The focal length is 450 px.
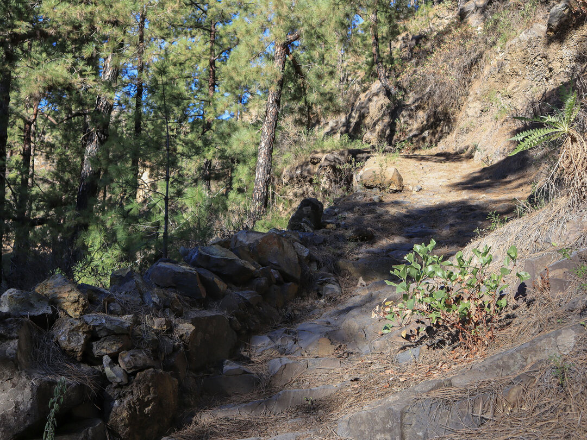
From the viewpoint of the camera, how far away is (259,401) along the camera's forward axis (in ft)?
11.8

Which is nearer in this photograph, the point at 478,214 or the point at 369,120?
the point at 478,214

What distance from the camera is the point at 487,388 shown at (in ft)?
8.71

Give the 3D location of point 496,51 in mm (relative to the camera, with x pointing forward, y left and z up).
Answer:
(13979, -6150, 5123)

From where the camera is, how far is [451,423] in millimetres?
2582

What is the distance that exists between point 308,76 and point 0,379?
9.34 metres

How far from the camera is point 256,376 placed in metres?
3.93

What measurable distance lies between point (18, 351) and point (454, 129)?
14385 millimetres

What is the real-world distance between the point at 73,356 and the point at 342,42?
30.5 feet

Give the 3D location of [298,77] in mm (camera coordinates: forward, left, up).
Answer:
(10812, -104, 3414)

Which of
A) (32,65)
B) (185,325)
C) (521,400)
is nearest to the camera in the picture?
(521,400)

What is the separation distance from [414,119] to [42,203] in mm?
11838

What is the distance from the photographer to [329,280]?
5.93 meters

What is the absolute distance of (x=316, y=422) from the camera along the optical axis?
125 inches

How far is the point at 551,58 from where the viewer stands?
11.8m

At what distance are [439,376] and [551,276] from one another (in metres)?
1.19

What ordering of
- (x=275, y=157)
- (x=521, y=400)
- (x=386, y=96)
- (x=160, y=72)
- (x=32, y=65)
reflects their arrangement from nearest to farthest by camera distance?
(x=521, y=400) → (x=160, y=72) → (x=32, y=65) → (x=275, y=157) → (x=386, y=96)

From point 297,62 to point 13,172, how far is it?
31.7 feet

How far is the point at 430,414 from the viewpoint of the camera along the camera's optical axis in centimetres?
264

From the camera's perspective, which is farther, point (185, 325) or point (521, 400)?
point (185, 325)

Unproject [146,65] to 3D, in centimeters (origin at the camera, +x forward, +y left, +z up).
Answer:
(801, 265, 278)

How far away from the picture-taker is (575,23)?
37.2 feet
